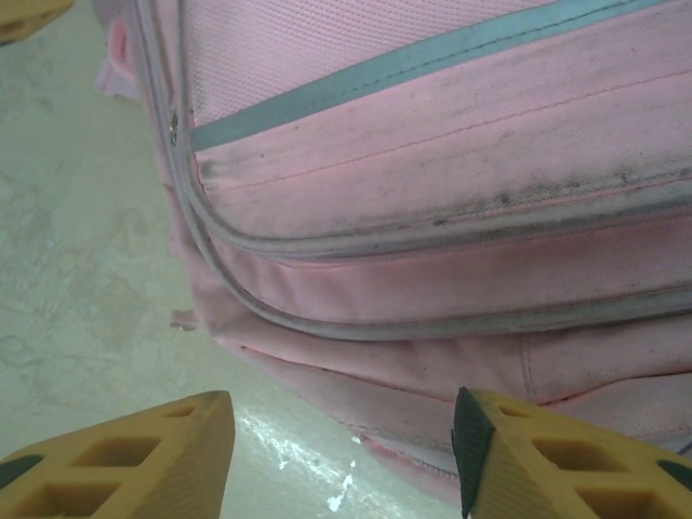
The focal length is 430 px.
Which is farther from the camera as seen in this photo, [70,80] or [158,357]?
[70,80]

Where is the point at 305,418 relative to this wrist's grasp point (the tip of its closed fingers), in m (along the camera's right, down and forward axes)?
(-0.019, 0.045, 0.112)

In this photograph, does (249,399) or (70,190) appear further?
(70,190)

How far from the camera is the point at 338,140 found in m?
0.140

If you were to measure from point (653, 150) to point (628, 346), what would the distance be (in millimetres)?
54

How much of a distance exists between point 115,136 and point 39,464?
26.5cm

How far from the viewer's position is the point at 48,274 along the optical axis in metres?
0.285

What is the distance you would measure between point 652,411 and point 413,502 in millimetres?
106

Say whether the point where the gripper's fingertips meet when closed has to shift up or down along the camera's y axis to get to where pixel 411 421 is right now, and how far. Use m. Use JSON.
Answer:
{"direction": "down", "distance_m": 0.023}

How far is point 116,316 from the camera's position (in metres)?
0.258

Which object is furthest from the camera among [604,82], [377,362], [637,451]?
[377,362]

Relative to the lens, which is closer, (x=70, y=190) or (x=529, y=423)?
(x=529, y=423)

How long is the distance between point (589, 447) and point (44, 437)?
1.029 ft

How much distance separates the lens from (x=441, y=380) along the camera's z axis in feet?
0.466

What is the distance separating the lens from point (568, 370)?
124mm

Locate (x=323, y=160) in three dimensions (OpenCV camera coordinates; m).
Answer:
(-0.007, -0.032, 0.144)

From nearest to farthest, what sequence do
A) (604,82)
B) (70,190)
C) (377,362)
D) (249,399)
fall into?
1. (604,82)
2. (377,362)
3. (249,399)
4. (70,190)

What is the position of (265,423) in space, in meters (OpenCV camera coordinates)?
(-0.039, 0.083, 0.213)

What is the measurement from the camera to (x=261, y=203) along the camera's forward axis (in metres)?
0.154

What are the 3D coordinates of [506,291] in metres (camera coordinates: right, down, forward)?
(0.048, 0.010, 0.126)

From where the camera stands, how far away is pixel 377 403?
0.151 m

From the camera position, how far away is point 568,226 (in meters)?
0.109

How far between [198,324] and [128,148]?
0.129 m

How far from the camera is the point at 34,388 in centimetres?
27.6

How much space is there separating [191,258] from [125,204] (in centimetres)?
11.1

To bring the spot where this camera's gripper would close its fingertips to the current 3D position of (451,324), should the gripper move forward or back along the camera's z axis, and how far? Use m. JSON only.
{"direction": "forward", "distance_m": 0.040}

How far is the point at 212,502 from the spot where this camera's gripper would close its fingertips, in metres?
0.032
